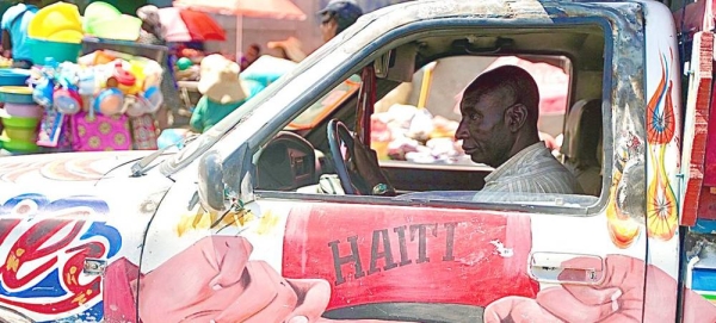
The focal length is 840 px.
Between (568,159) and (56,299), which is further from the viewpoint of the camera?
(568,159)

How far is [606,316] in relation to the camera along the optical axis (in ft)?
6.73

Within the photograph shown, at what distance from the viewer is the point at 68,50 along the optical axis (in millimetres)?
7188

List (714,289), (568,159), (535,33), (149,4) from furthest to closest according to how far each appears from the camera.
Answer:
(149,4), (568,159), (535,33), (714,289)

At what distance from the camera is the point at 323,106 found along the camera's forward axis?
11.0ft

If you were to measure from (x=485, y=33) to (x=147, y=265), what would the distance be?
44.5 inches

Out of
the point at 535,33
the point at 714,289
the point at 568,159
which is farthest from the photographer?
the point at 568,159

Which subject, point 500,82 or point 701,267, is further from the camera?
point 500,82

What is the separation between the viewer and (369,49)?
2.24m

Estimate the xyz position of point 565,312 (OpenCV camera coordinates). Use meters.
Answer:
(0.51, 0.37, 2.06)

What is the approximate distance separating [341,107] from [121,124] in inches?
145

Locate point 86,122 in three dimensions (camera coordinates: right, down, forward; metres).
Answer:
(-2.15, -0.31, 6.66)

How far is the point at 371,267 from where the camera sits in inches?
82.9

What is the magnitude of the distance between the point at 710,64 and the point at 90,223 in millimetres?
1597

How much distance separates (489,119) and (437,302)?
0.93 m

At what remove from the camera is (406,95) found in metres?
7.12

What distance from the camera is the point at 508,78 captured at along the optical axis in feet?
9.38

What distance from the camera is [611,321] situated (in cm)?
205

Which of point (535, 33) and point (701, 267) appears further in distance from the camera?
point (535, 33)

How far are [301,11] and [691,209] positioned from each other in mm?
9083

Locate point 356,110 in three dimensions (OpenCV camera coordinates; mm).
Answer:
(-8, -215, 3523)

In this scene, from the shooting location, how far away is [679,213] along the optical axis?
2.05 meters

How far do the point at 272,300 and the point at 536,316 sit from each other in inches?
25.9
